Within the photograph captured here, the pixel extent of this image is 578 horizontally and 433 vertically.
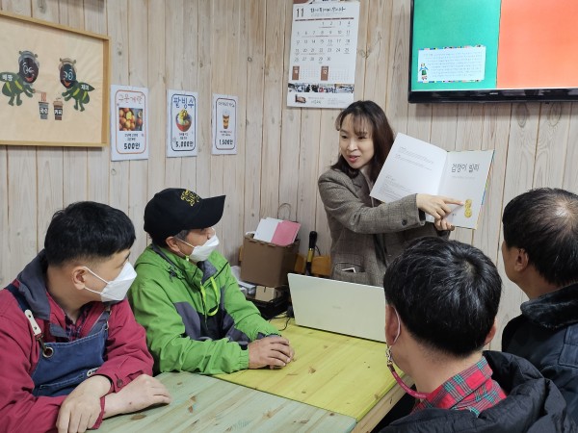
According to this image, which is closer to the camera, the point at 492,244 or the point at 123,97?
the point at 123,97

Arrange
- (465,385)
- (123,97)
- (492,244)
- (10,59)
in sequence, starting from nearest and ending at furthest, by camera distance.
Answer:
(465,385) → (10,59) → (123,97) → (492,244)

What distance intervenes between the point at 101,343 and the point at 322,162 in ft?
5.94

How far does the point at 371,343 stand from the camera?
192cm

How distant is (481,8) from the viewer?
8.11 feet

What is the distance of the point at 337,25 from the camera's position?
2.88m

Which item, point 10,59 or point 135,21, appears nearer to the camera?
point 10,59

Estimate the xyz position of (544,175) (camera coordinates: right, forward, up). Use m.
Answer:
(1.16, 2.49, 0.19)

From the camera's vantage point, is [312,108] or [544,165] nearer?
[544,165]

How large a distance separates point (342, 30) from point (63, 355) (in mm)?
2167

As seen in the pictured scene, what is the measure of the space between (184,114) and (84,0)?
0.69 meters

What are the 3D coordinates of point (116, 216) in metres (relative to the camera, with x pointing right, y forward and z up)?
(-0.47, 1.48, 0.00)

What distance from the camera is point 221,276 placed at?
1961mm

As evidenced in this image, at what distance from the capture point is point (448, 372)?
3.20 feet

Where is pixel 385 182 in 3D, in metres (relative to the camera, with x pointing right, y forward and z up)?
(0.40, 2.25, 0.14)

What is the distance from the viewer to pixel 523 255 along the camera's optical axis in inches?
52.2

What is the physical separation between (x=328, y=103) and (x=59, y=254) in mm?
1888

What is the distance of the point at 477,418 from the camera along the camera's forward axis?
2.75 feet

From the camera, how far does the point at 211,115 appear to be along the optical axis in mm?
2746

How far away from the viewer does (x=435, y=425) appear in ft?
2.75

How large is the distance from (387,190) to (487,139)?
2.26 feet

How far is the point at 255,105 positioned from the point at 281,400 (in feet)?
6.46

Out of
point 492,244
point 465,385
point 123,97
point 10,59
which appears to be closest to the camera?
point 465,385
